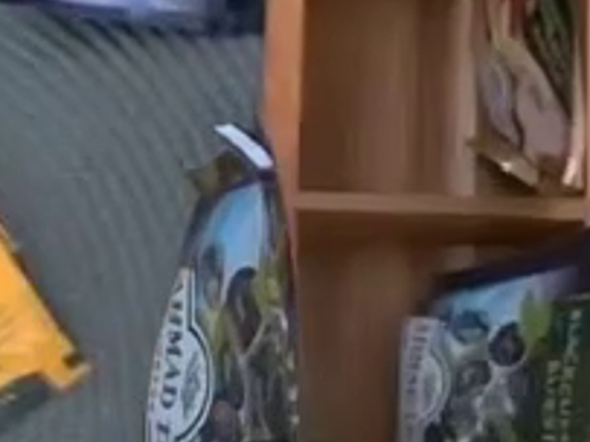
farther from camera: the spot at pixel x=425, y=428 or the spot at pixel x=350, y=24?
The spot at pixel x=350, y=24
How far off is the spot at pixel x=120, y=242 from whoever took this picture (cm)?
25.5 cm
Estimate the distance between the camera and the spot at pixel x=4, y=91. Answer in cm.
26.3 cm
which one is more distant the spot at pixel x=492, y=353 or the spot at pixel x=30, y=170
The spot at pixel x=30, y=170
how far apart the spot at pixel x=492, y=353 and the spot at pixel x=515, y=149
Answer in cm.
5.5 cm
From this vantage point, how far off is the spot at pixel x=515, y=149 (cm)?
23.5 cm
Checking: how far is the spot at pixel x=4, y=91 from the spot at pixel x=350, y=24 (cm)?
9.7 cm
